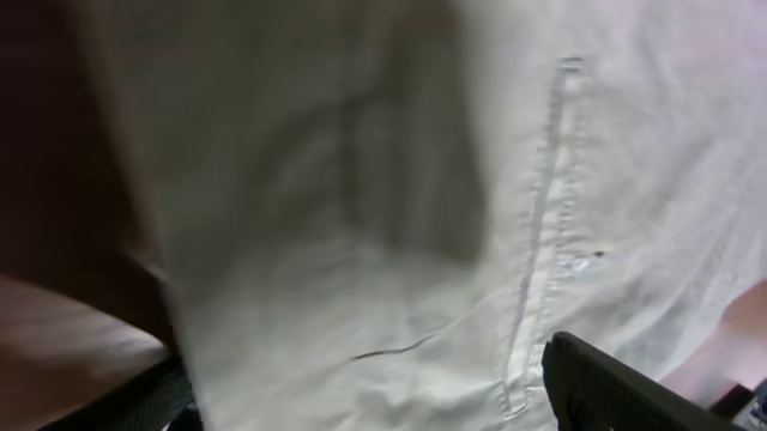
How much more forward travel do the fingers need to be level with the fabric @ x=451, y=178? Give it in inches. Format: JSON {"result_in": 1.1}
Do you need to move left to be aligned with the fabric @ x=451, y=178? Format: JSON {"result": false}
